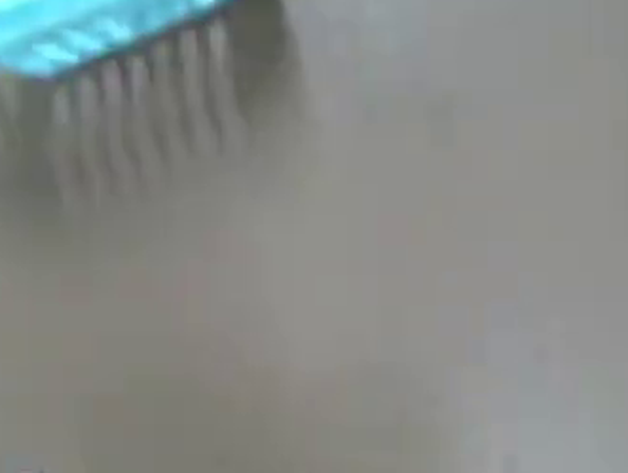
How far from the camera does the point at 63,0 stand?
0.316 m

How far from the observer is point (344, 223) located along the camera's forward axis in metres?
0.495

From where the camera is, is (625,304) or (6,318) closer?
(625,304)

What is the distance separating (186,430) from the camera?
0.514m

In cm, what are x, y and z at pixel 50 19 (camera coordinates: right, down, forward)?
(-11.4, -9.3, 31.7)

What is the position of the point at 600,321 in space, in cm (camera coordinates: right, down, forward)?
(18.9, 5.7, 48.5)

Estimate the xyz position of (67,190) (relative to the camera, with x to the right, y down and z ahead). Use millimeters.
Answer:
(-171, -31, 508)

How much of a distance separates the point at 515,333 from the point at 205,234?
21.8 cm

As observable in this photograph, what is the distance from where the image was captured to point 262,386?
507 millimetres

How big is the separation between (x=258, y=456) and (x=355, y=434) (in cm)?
7.0

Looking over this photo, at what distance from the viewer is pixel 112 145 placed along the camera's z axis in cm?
50.3

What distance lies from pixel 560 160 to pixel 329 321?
185mm

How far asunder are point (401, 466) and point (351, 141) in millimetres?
224

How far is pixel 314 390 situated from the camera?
19.86 inches

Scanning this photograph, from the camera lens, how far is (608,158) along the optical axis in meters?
0.478

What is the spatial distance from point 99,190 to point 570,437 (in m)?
0.361

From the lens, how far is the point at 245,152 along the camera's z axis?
1.628ft

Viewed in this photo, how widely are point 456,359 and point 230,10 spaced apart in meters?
0.277

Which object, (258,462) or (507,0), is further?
(258,462)

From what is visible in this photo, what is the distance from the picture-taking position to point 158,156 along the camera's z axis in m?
0.501
